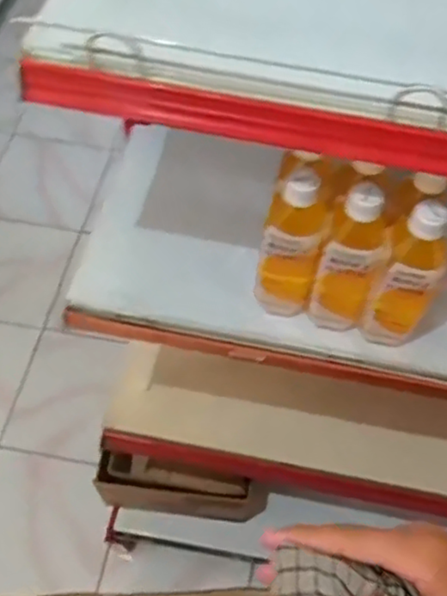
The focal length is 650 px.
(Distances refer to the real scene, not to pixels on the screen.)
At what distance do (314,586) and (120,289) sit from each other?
60.7 cm

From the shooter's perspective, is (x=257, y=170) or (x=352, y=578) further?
(x=257, y=170)

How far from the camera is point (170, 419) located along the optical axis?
4.022 feet

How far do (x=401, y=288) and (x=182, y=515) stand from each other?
782 mm

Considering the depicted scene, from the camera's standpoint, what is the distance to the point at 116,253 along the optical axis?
888mm

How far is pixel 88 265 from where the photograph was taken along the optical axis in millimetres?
888

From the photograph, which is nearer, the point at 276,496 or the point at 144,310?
the point at 144,310

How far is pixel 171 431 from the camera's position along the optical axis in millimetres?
1225

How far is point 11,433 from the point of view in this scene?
4.926 feet

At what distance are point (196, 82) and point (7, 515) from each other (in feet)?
3.808

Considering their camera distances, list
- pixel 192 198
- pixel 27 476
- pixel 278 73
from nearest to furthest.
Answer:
pixel 278 73 < pixel 192 198 < pixel 27 476

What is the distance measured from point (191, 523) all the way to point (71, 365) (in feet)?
1.711

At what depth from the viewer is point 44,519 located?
4.634 ft

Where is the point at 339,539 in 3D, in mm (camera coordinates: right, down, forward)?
(65, 136, 365)

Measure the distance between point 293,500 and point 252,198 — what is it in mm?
708

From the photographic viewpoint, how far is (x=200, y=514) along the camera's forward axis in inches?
49.20

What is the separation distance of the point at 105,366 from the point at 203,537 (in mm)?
515

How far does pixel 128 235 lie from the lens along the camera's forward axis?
0.882m

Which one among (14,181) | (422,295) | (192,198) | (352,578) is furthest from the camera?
(14,181)

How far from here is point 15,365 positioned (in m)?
1.565

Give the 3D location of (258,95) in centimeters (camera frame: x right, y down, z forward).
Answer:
(2.8, -16.2, 51.8)

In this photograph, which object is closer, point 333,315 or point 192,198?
point 333,315

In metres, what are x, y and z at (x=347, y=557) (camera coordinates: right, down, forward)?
(0.069, 0.145, 0.361)
